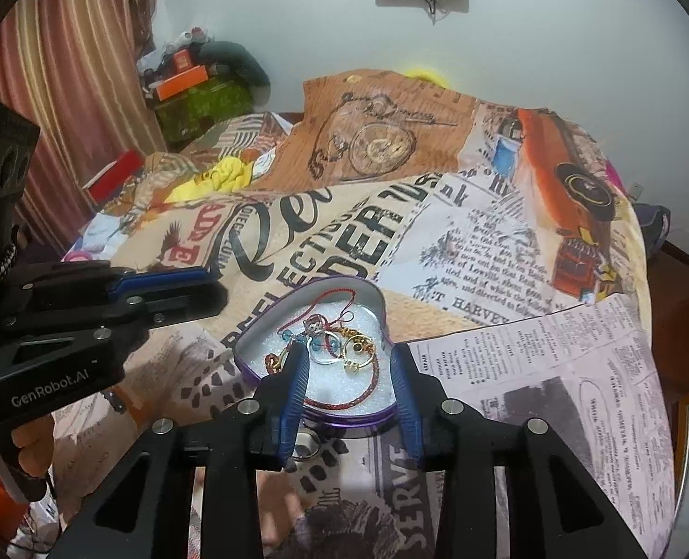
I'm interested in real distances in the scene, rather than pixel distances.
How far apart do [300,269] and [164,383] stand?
152 mm

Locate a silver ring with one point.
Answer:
[306, 448]

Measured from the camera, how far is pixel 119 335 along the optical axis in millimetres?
76

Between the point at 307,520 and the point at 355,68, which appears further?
the point at 355,68

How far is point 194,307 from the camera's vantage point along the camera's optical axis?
12.1 centimetres

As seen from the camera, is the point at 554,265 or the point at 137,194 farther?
the point at 137,194

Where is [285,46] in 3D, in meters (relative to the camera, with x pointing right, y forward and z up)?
(-0.323, 1.163, 1.267)

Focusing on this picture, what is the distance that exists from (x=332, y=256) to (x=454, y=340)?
13.1 cm

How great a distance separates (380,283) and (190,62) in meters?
1.57

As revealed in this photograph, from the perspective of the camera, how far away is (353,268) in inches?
9.94

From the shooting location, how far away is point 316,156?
0.54m

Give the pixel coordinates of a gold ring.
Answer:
(355, 363)

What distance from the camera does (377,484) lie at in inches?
4.99

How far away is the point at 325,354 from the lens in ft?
0.56

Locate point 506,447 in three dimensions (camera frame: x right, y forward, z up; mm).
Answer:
(44, 59, -46)

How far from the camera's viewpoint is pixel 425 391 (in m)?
0.09

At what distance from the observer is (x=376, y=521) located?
108 millimetres

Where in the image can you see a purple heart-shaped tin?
[350, 416]

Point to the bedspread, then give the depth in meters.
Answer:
(495, 263), 0.232 meters

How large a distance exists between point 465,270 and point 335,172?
1.181ft

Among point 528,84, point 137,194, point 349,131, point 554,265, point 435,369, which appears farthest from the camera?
point 528,84
